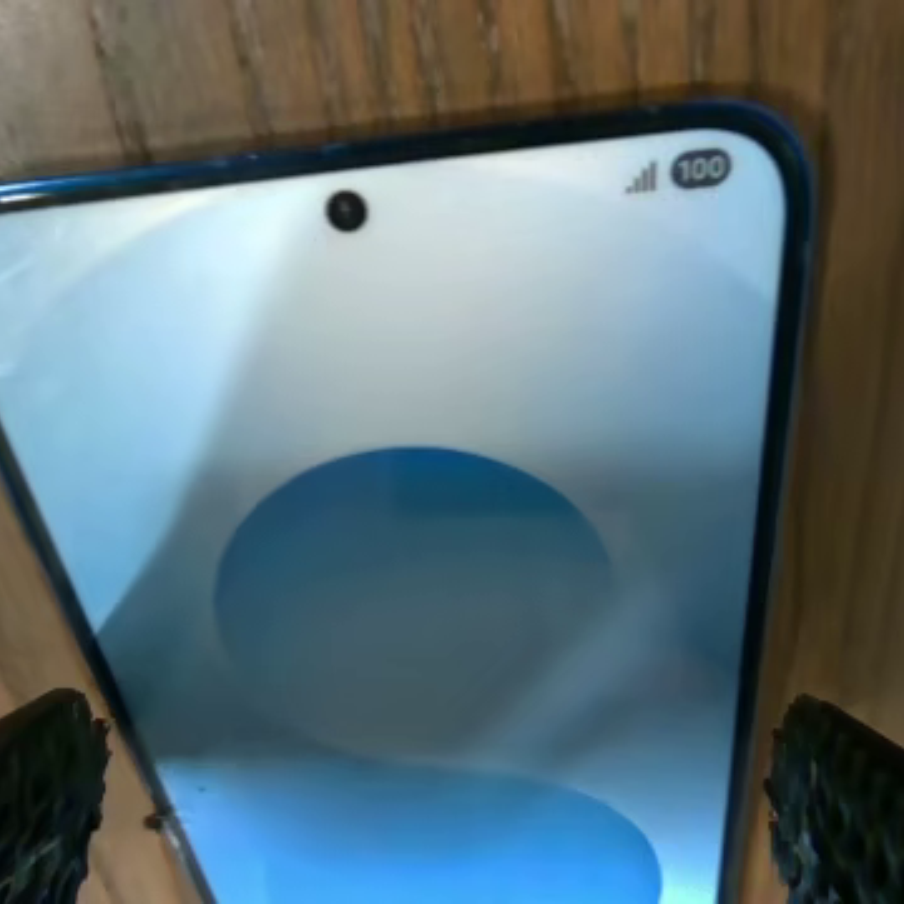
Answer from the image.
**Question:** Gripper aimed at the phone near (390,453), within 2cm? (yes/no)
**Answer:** No.

